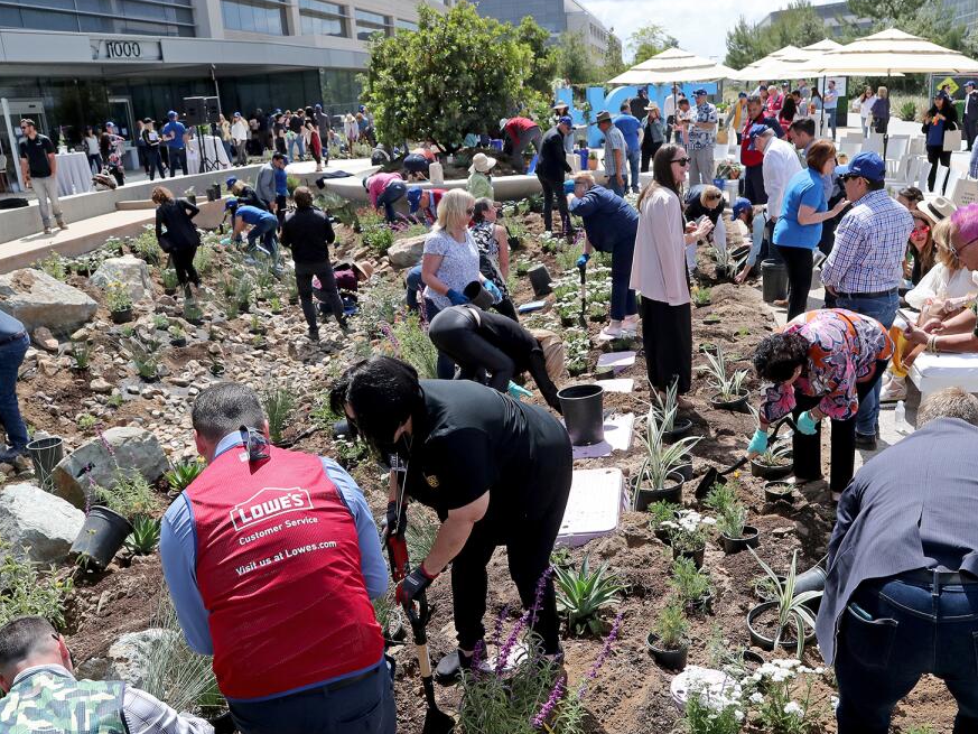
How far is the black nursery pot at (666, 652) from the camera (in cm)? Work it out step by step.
Edges: (646, 645), (688, 656)
Physical span: about 18.6 cm
Span in pixels = sqrt((688 - 646)^2 + (656 - 645)^2) = 43 px
Focal length: about 920 px
Depth = focal length * physical span / span in pixels = 920 * 18.6 / 43 = 398.0 cm
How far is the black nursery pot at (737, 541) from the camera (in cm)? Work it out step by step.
Edges: (720, 544), (758, 532)
Physical span: about 20.9 cm
Span in pixels = sqrt((758 - 720)^2 + (544 - 532)^2) = 40 px
Depth = focal length * physical span / span in pixels = 920 * 20.9 / 40 = 480.7 cm
